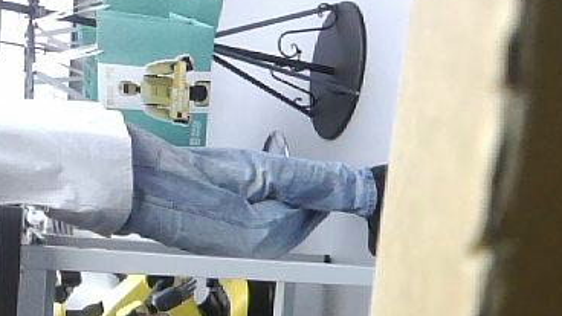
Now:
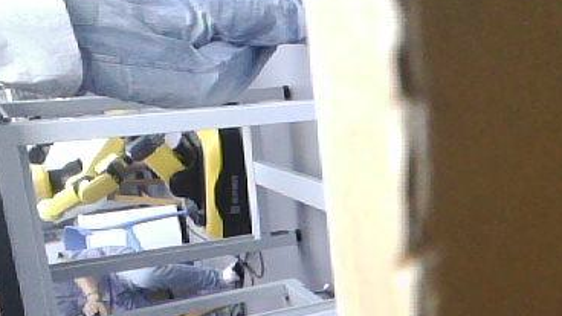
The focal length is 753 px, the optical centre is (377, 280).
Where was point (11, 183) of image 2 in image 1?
[30, 306]
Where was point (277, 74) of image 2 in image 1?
[321, 243]
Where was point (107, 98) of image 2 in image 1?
[151, 241]
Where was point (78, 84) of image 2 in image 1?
[124, 220]
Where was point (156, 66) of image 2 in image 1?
[206, 215]
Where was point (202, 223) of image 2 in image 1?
out of view
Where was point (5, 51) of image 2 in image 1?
[58, 176]
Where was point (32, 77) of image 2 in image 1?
[79, 205]
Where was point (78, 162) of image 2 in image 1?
[100, 305]
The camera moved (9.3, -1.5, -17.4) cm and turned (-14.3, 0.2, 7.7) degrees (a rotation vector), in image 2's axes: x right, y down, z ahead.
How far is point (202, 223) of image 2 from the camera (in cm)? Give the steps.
In image 1: out of view, so can't triangulate
Depth by eye ≈ 353.9 cm
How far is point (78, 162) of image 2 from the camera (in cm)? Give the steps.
In image 1: (100, 305)
Lens distortion: small
Corrected for the turn = (100, 305) rotated by (14.3, -0.2, -7.7) degrees = (85, 153)
Shift in y = 153 - 162 = -9 px, too small to triangulate
Depth by eye ≈ 327.7 cm
